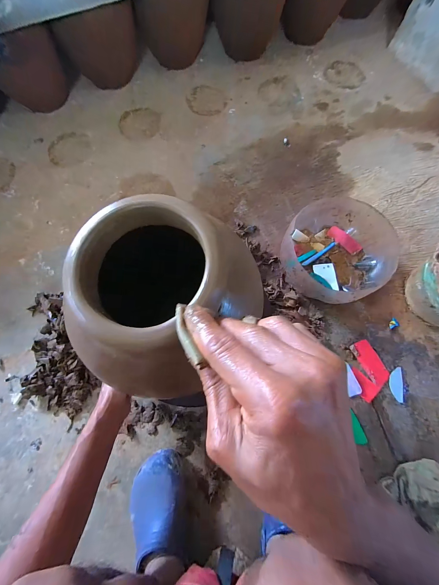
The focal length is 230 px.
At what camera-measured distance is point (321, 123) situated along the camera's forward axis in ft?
2.451

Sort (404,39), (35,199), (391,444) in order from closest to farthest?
(391,444)
(35,199)
(404,39)

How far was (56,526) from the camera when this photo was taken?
29.8 centimetres

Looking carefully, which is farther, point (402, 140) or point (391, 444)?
point (402, 140)

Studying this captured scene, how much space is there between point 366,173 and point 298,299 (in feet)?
1.544

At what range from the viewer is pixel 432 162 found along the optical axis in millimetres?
719

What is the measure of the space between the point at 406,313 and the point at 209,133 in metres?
0.790

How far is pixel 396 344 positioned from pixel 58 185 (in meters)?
1.041

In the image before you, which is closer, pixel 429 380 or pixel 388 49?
pixel 429 380

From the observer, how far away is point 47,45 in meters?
0.662

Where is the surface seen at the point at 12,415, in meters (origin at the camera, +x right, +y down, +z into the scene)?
(-0.485, 0.286, 0.537)

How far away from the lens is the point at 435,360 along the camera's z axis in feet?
1.805

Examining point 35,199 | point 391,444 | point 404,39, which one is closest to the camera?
point 391,444

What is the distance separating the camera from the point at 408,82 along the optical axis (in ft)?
2.619

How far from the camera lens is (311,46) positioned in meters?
0.842

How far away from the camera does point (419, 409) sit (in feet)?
1.731

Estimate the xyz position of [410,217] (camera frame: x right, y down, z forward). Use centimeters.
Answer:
(55.2, -21.9, 66.1)

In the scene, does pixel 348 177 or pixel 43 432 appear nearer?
pixel 43 432

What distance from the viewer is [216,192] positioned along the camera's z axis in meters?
0.686

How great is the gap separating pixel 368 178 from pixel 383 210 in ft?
0.370

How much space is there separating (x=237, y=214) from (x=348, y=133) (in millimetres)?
472

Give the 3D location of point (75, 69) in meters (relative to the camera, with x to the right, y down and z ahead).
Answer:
(-0.477, -0.740, 0.749)

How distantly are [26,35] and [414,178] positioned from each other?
3.914 feet
